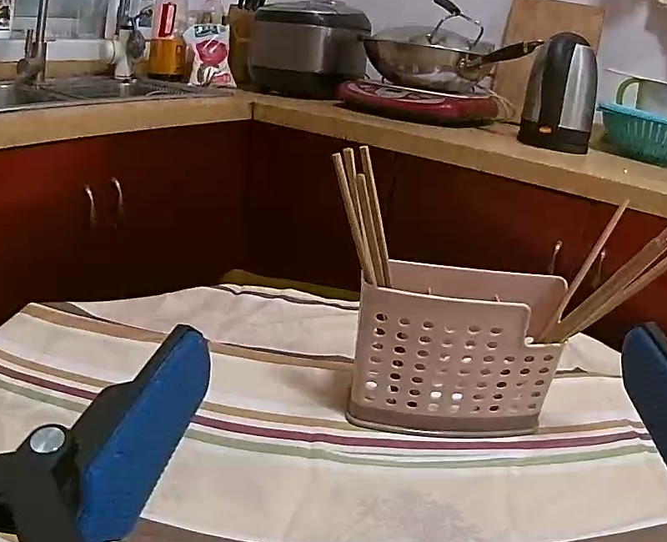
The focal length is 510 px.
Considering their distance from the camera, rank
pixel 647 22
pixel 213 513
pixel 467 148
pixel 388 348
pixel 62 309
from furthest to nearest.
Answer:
pixel 647 22 → pixel 467 148 → pixel 62 309 → pixel 388 348 → pixel 213 513

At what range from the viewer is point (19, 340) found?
1.606 ft

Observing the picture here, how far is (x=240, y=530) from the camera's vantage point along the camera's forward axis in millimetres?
339

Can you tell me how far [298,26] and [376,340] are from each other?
91.9 cm

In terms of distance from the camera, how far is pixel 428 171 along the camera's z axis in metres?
0.876

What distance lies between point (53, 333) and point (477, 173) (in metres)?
0.681

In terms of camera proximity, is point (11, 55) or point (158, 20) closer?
point (11, 55)

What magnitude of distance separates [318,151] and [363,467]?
71.8 cm

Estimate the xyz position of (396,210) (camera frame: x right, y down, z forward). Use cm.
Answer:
(11.6, -11.1, 93.8)

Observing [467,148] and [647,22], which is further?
[647,22]

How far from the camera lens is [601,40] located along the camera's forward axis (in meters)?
1.090

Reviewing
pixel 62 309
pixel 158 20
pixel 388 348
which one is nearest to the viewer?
pixel 388 348

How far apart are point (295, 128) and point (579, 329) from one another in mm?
761

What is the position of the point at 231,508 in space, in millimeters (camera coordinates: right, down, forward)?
(-82, 181, 358)

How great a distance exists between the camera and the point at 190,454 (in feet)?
1.316

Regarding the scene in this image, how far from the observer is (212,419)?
0.445 m

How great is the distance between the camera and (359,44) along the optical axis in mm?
1173

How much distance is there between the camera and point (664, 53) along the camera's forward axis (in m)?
1.009

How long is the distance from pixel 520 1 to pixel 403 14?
36.8cm

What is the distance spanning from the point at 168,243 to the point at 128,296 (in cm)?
13.4

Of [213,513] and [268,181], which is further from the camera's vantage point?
[268,181]

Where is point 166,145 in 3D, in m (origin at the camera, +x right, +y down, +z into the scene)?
(-0.316, -0.221, 0.902)

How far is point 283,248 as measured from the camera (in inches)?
44.71
